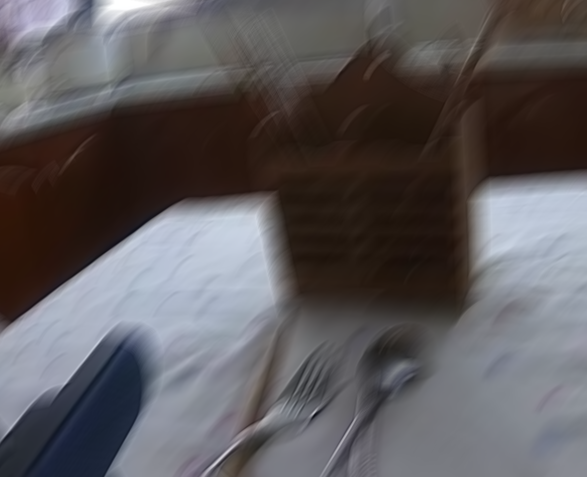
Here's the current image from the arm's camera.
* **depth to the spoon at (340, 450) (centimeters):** 26.3
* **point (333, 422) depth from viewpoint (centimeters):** 29.0
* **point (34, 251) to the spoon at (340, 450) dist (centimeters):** 128.7
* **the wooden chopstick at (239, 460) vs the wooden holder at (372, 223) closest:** wooden chopstick
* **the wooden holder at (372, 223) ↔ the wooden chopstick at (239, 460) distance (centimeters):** 18.9
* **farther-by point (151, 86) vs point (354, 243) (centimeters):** 137.9
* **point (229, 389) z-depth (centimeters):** 33.2
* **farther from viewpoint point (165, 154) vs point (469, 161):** point (165, 154)
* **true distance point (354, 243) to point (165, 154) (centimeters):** 136.0
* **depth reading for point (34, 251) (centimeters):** 134.5
